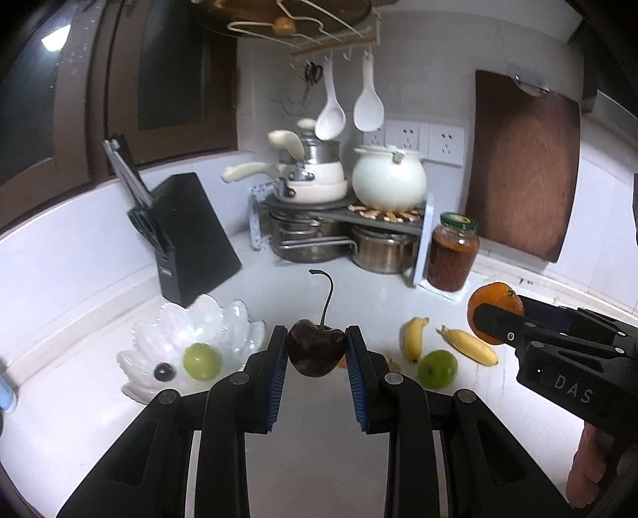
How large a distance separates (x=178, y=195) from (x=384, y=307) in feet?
1.31

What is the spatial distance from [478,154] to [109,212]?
0.74 meters

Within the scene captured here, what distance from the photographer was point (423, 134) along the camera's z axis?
1.534 ft

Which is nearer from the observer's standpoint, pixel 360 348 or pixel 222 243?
pixel 360 348

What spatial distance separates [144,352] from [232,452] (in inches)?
12.23

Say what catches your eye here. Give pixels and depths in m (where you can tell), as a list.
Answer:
- wooden cutting board (522,163)
- black knife block (191,235): 0.385 m
- dark red cherry (316,352): 0.106 m
- green grape (202,360): 0.259 m
- green fruit (437,368): 0.248 m
- white kettle (388,179): 0.426 m

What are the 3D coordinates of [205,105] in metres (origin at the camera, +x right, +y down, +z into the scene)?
(-0.279, -0.416, 0.467)

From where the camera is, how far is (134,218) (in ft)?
1.05

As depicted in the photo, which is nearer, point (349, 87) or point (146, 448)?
point (146, 448)

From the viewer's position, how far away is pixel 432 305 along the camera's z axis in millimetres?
419

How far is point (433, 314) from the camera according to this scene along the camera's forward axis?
39.6cm

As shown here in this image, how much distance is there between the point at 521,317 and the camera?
101 millimetres

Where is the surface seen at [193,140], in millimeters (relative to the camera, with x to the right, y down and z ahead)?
(-299, -319, 483)

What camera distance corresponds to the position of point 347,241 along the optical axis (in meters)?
0.51

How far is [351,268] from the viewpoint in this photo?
0.55m

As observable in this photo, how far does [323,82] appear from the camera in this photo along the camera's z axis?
437mm

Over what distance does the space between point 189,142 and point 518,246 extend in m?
0.81

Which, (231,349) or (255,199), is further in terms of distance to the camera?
(255,199)
